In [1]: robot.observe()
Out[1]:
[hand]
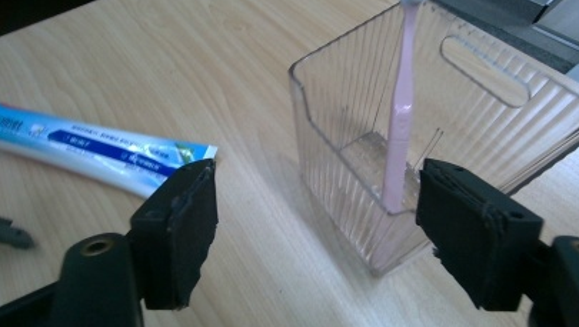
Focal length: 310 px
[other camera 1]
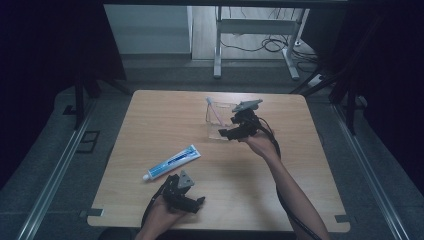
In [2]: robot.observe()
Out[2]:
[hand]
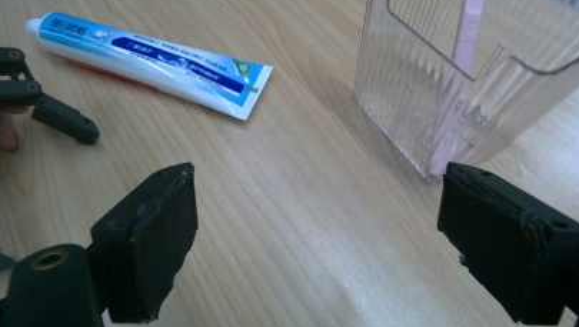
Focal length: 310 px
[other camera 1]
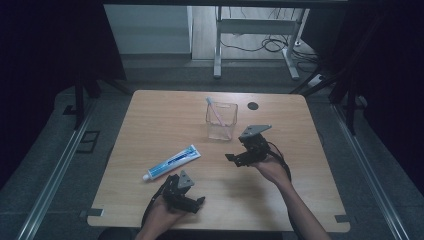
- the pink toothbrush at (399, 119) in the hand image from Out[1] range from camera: 17.9 centimeters
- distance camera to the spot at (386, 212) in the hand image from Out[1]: 13.6 centimeters
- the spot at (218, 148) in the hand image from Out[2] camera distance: 22.8 centimeters
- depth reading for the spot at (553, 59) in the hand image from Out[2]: 18.5 centimeters
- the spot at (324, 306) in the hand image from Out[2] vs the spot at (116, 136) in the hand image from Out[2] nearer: The spot at (324, 306) in the hand image from Out[2]
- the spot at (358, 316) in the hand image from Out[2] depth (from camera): 17.0 centimeters
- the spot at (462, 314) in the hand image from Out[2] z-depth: 17.0 centimeters
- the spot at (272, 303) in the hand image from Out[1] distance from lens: 19.9 centimeters
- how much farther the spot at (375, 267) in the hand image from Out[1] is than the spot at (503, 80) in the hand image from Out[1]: 4.4 centimeters
